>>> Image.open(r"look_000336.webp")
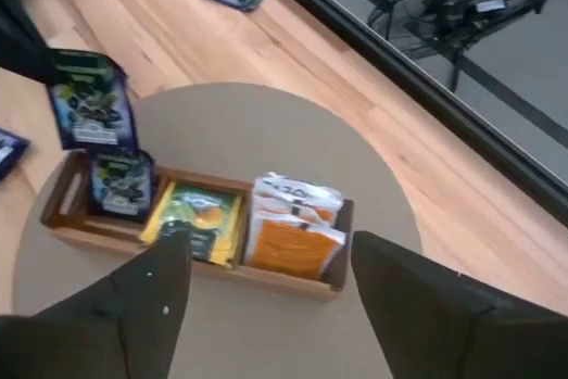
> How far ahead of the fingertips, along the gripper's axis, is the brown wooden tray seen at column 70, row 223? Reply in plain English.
I'd say 17.6 cm.
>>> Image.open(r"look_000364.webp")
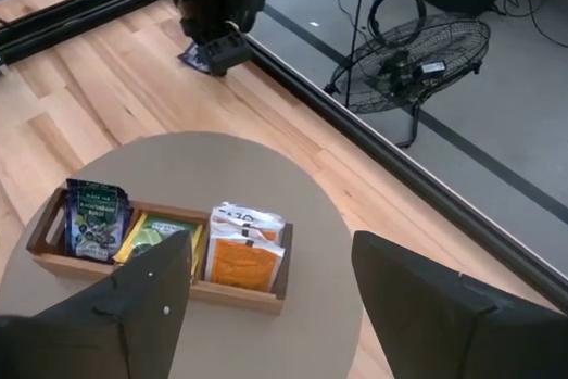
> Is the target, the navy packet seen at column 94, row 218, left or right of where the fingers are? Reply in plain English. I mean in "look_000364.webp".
I'm going with left.
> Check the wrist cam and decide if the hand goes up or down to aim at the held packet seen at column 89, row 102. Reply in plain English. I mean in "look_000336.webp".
Direction: up.
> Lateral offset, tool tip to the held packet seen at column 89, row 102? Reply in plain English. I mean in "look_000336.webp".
About 11.7 cm left, I think.
